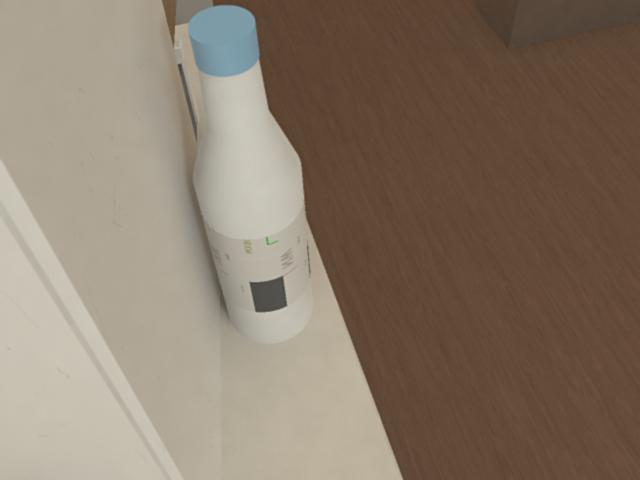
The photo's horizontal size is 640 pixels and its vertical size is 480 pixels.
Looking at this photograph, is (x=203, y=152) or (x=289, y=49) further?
(x=289, y=49)

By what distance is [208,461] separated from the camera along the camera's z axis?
36.7 cm

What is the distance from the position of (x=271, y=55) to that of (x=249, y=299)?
1551 millimetres

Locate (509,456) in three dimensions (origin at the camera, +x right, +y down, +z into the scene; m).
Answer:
(0.323, 0.369, 1.161)

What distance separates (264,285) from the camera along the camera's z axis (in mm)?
410

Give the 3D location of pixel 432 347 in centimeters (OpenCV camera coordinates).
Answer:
(21.4, 20.5, 129.5)

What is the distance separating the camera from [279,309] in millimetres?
434

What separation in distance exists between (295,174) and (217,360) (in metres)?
0.15

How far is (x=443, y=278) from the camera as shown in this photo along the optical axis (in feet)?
4.57

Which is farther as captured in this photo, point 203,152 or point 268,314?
point 268,314

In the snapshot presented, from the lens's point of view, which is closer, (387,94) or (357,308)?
(357,308)

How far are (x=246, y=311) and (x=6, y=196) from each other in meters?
0.29

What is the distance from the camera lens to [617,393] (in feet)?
4.01

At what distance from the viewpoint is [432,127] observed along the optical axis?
167.1 centimetres

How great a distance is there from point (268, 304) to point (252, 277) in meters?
0.03

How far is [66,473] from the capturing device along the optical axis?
0.883 feet

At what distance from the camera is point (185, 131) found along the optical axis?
0.41 metres
